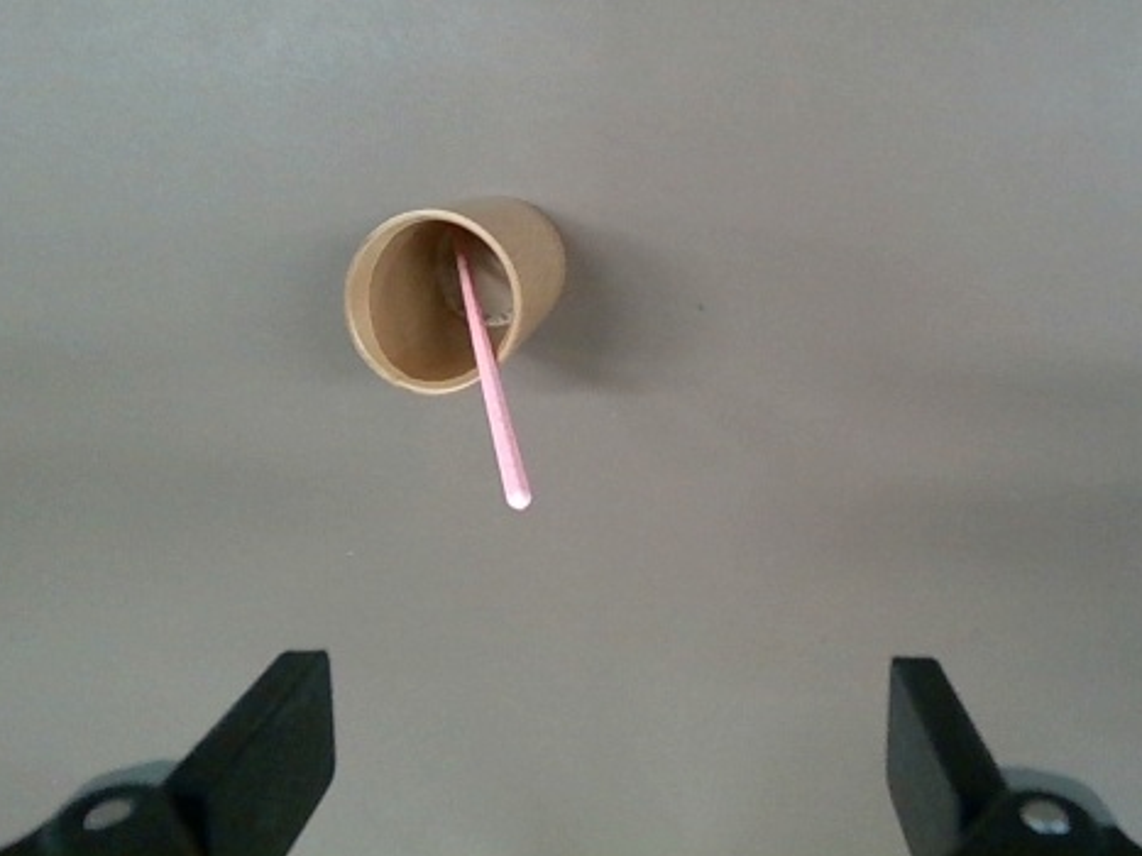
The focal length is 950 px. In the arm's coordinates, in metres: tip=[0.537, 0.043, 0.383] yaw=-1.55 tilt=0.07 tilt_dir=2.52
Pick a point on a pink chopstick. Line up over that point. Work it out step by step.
Pink chopstick: pixel (517, 487)
Spot straight below the gripper: (686, 323)
Offset right in the image ≈ -0.062 m
Offset up in the image ≈ -0.036 m
Image right, in the arm's axes = (cos(yaw), sin(yaw)) = (cos(-1.55), sin(-1.55)) = (0.021, -1.000)
Image up, in the arm's axes = (-sin(yaw), cos(yaw)) = (1.000, 0.021)
Move = offset right · image right + offset up · image up = -0.062 · (0.021, -1.000) + (-0.036) · (1.000, 0.021) = (-0.037, 0.061) m
Target = tip + move = (0.537, 0.043) + (-0.037, 0.061) = (0.500, 0.104) m
Length of the move = √((-0.037)² + 0.061²) = 0.071 m
Already lined up (within 0.02 m)? 0.071 ≥ 0.02, so no
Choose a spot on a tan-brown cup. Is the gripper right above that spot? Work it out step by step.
Tan-brown cup: pixel (402, 299)
Spot straight below the gripper: (686, 323)
Offset right in the image ≈ -0.137 m
Offset up in the image ≈ 0.026 m
Image right, in the arm's axes = (cos(yaw), sin(yaw)) = (cos(-1.55), sin(-1.55)) = (0.021, -1.000)
Image up, in the arm's axes = (-sin(yaw), cos(yaw)) = (1.000, 0.021)
Move = offset right · image right + offset up · image up = -0.137 · (0.021, -1.000) + 0.026 · (1.000, 0.021) = (0.023, 0.138) m
Target = tip + move = (0.537, 0.043) + (0.023, 0.138) = (0.560, 0.181) m
Length of the move = √(0.023² + 0.138²) = 0.140 m
Lined up (within 0.02 m)? 0.140 ≥ 0.02, so no
